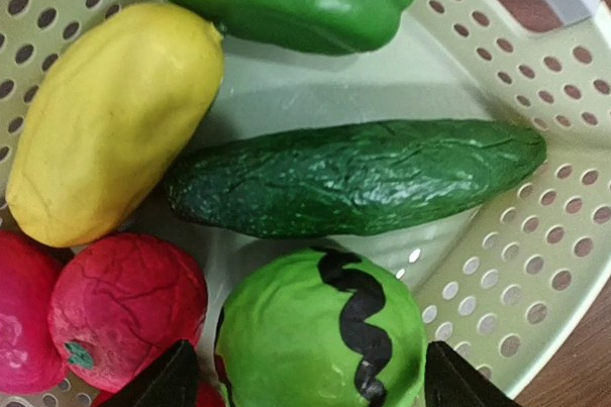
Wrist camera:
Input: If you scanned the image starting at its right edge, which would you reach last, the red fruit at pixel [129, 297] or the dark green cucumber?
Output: the red fruit
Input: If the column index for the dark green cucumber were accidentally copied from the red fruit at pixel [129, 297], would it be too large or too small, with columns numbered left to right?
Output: too small
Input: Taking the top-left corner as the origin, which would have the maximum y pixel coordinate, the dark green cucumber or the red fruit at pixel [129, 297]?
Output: the red fruit
